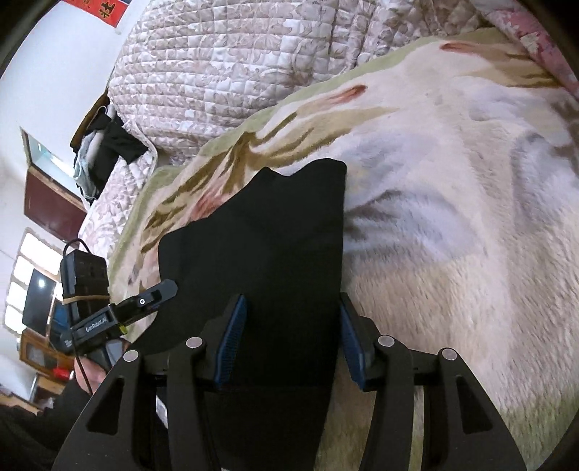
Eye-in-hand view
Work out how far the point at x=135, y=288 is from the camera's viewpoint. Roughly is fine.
Estimated at 34 cm.
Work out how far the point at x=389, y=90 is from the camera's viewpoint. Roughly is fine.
Estimated at 18 cm.
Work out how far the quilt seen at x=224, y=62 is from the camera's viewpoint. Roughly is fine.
Estimated at 33 cm.
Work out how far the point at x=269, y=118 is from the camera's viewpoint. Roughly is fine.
Estimated at 34 cm.
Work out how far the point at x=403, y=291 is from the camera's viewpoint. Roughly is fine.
Estimated at 10 cm.
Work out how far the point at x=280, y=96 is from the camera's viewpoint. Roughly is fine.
Estimated at 37 cm.
